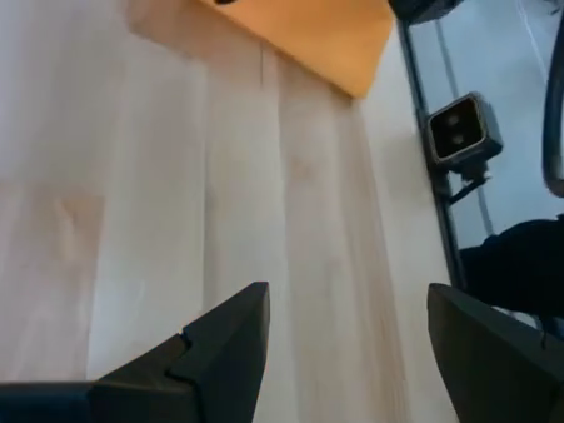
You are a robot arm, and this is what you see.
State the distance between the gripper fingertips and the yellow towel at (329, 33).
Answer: 22.5 cm
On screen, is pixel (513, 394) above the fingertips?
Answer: no
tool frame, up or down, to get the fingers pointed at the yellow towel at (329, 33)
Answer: up
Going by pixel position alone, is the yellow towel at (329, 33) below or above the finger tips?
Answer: above
